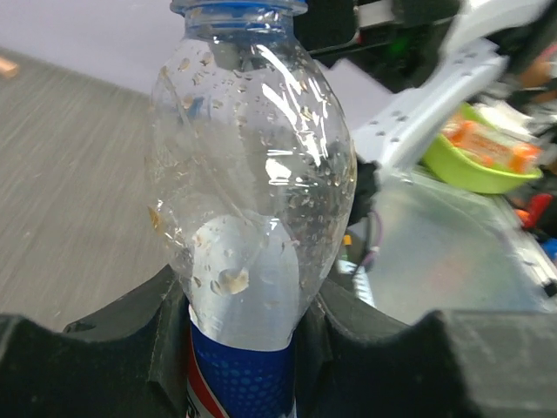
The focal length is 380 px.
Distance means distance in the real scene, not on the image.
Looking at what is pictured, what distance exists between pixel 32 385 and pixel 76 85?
67.3 cm

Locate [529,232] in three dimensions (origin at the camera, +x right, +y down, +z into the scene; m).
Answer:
(0.562, 0.052, 0.888)

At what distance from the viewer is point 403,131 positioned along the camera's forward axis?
1.448 feet

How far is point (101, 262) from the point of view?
1.272ft

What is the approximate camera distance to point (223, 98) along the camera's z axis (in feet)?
0.264

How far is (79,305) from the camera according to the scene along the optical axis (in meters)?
0.345

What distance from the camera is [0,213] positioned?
377 mm

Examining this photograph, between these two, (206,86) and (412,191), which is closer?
(206,86)

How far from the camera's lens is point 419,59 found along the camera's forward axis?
274 mm

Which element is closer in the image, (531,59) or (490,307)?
(531,59)

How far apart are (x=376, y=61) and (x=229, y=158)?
0.242 metres

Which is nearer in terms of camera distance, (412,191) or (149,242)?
(149,242)

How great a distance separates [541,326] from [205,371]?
0.258 ft

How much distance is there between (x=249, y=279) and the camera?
0.266 ft

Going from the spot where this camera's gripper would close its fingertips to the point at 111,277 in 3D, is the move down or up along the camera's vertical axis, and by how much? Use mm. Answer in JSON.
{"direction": "down", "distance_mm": 53}

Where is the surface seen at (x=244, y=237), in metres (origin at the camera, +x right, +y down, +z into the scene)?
(-0.007, 0.006, 0.079)

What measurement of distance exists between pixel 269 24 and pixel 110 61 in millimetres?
679

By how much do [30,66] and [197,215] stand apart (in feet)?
2.209

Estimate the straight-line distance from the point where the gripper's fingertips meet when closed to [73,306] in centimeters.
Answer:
27.6

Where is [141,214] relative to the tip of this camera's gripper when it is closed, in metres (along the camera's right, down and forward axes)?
(-0.156, -0.012, 0.308)

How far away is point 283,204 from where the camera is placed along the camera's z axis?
8.0 cm

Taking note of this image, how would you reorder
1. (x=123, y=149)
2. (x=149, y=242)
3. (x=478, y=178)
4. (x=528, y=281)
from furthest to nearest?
(x=478, y=178) → (x=528, y=281) → (x=123, y=149) → (x=149, y=242)

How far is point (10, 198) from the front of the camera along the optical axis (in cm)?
39.5

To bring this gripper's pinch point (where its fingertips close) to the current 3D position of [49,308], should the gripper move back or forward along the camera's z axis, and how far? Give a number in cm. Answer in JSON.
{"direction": "forward", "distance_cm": 18.3}

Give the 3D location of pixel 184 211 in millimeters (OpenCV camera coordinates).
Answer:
(-21, 1, 84)

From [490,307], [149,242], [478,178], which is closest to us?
[149,242]

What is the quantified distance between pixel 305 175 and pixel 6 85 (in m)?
0.629
